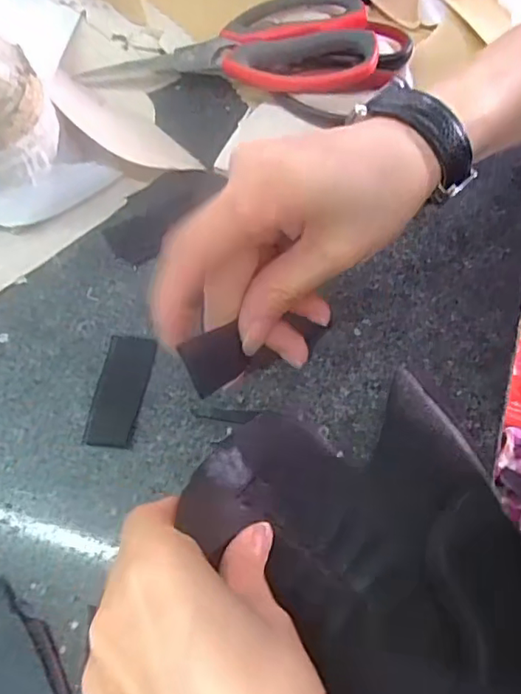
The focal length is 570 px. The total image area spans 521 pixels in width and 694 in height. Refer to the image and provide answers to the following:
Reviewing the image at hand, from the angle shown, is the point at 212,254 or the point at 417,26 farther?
the point at 417,26

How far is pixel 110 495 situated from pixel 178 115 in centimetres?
24.9

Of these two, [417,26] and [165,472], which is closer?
[165,472]

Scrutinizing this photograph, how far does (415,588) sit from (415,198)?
16.7 centimetres

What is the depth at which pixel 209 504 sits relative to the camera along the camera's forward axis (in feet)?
0.796

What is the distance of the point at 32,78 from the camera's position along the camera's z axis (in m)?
0.305

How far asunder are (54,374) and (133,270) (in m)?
0.072

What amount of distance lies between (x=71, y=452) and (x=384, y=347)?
16.7cm

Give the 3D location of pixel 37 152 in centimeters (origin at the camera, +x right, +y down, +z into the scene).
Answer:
(-12.2, -10.7, 31.4)

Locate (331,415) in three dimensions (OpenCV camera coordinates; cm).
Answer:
(3.6, 3.4, 28.4)

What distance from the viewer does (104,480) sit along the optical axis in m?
0.273

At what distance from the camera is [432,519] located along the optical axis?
0.850ft

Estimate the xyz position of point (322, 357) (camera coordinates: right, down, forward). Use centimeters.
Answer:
(3.3, 0.5, 29.7)

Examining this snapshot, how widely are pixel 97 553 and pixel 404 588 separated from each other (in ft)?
0.447

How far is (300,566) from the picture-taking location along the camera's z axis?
0.250 metres

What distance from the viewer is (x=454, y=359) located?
0.295 metres

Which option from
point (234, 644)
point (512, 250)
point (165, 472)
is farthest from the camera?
point (512, 250)

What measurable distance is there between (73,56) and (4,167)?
0.137 m

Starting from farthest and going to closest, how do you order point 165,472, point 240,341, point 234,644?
point 165,472
point 240,341
point 234,644

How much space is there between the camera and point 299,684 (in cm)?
16.7

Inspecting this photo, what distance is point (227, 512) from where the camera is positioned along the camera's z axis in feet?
0.806

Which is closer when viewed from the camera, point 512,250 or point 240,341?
point 240,341

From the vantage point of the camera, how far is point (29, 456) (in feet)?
0.910
